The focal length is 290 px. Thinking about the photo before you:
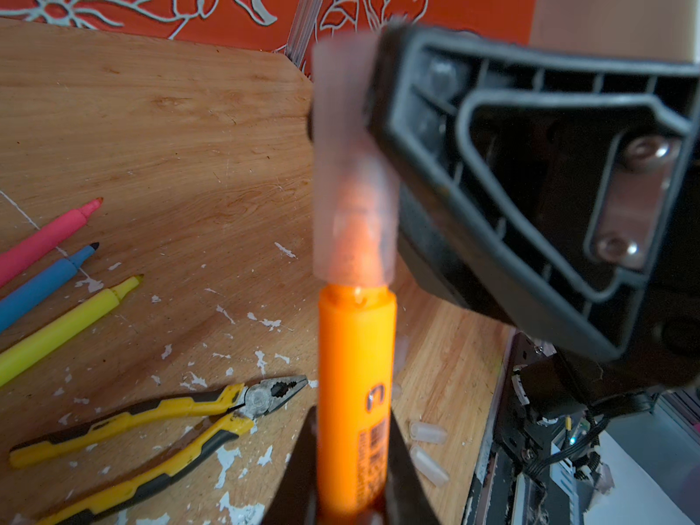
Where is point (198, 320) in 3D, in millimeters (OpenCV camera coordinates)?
(-132, 46, 254)

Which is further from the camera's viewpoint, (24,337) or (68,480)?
(24,337)

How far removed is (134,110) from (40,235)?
207mm

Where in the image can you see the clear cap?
(352, 182)

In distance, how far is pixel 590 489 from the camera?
37.2cm

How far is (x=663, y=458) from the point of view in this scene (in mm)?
486

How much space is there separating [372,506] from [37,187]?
1.151ft

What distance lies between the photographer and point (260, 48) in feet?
2.143

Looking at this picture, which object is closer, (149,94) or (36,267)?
(36,267)

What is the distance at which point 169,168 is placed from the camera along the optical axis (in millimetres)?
328

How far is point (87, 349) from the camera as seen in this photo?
0.677ft

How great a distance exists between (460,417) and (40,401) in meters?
0.359

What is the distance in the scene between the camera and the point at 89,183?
10.71 inches

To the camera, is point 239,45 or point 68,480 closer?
point 68,480

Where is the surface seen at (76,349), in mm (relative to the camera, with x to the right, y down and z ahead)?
(-192, 57, 203)

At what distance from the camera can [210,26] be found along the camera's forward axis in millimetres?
541

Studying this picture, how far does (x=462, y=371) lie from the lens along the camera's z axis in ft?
1.238

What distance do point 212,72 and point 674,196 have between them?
592 mm
